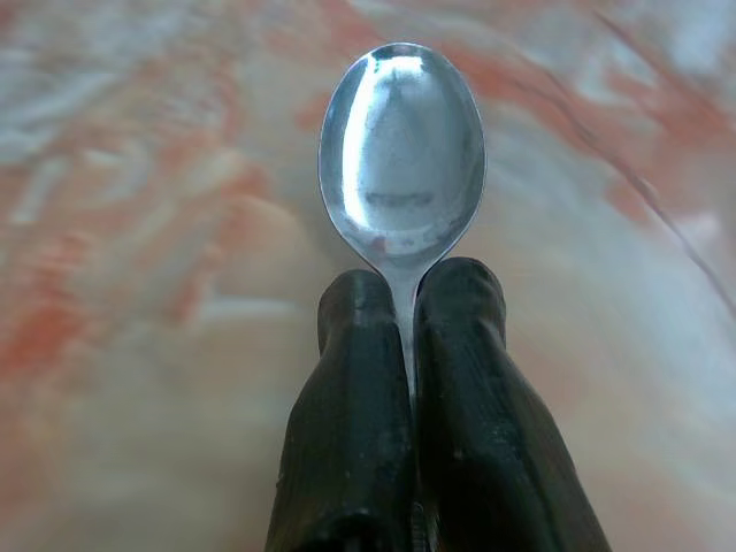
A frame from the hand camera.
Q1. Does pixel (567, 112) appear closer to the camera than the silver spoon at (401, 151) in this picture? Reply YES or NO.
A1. NO

